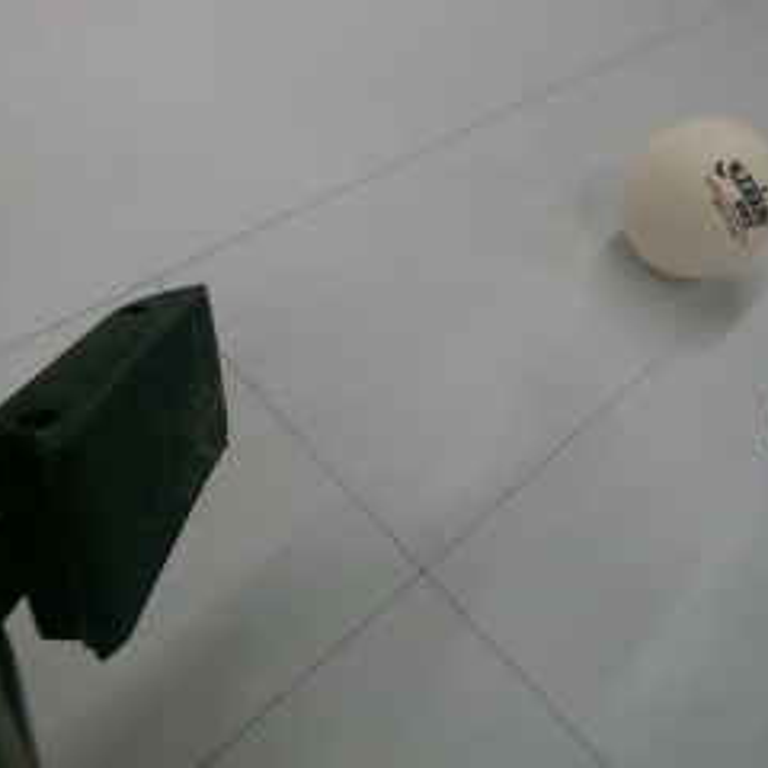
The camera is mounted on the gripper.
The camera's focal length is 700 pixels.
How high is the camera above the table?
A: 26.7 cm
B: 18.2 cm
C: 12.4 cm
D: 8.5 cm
C
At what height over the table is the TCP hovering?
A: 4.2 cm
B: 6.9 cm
A
